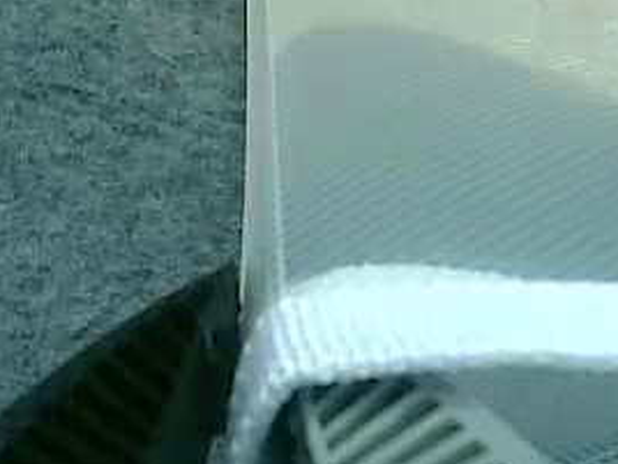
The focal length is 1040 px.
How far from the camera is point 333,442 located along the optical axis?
104 millimetres

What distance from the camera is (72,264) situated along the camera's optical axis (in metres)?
0.29

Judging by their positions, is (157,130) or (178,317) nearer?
(178,317)

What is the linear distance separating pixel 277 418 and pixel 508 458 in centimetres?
2.8

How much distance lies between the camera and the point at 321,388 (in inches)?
4.41

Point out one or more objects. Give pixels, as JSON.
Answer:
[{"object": "pouch", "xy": [573, 171]}]

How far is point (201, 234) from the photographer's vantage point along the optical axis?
0.29 m

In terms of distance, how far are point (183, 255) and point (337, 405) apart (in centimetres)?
18.6

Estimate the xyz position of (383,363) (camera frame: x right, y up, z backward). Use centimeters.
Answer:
(0.8, -1.4, -11.0)

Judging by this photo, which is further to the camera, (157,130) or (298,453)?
(157,130)

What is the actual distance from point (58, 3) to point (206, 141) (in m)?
0.06

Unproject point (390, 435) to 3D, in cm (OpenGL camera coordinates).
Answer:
(0.8, -1.9, -10.3)

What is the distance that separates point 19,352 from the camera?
0.950 feet

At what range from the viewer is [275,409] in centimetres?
11.3

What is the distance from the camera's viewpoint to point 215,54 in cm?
28.9

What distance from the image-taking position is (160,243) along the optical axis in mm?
291

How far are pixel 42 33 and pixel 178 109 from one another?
4.4cm
